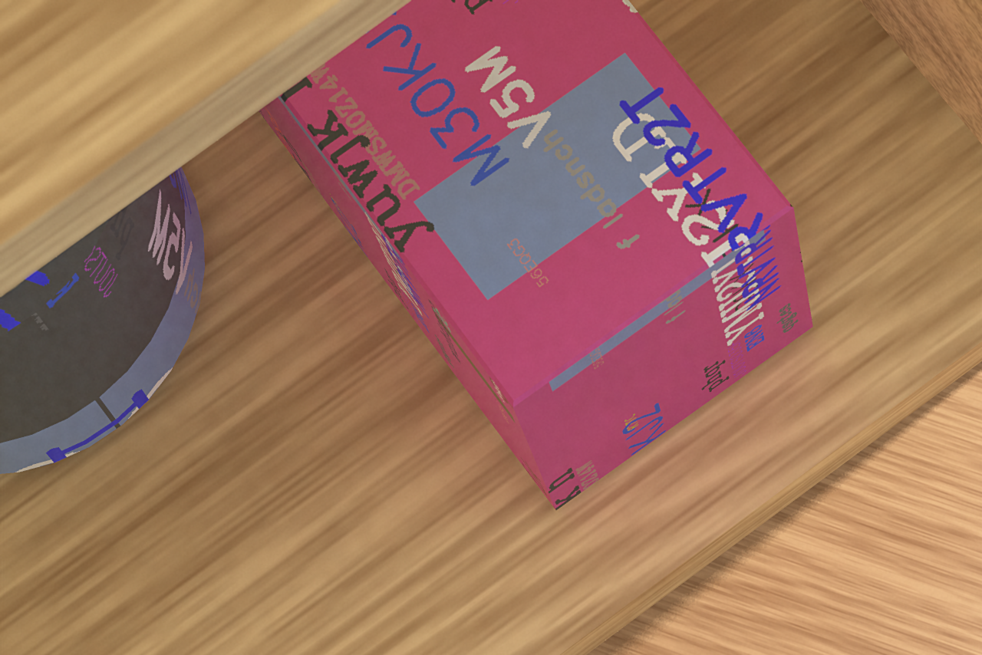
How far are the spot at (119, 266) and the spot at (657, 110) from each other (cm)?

10.7

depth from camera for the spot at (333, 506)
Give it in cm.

80.8

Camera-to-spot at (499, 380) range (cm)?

73.5

